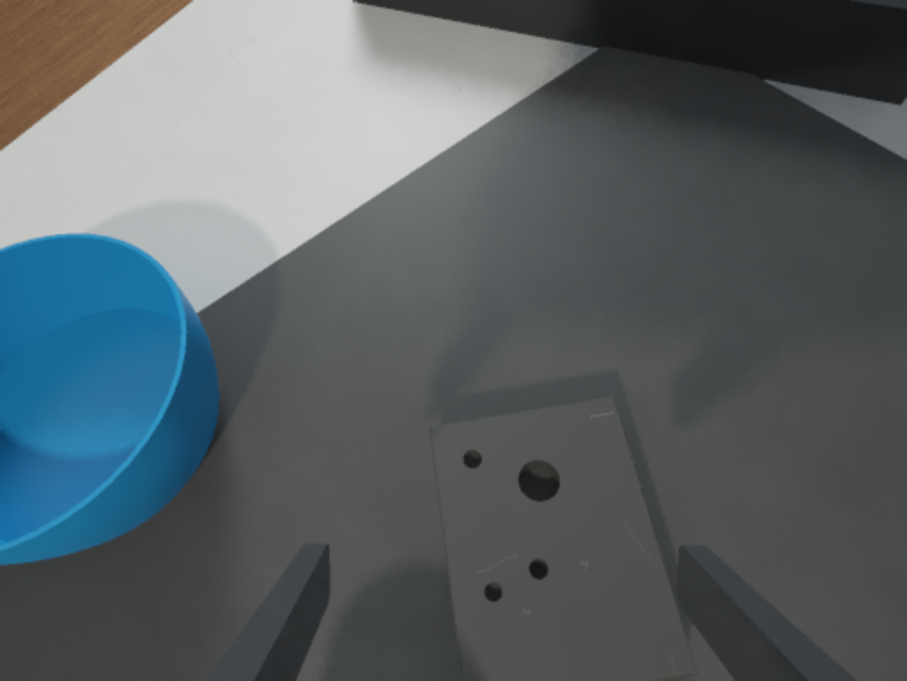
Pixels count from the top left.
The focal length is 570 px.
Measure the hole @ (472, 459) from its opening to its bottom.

approx. 0.005 metres

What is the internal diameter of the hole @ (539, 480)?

approx. 0.013 metres

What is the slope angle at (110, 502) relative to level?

approx. 86°

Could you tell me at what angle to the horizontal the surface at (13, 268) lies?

approx. 86°

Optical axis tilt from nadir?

approx. 28°

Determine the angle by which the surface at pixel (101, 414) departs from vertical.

approx. 90°

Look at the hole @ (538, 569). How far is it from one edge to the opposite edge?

approx. 0.006 metres

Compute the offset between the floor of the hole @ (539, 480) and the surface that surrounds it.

approx. 0.010 metres

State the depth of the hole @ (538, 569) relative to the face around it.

approx. 0.007 metres

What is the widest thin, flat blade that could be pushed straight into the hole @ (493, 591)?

approx. 0.005 metres

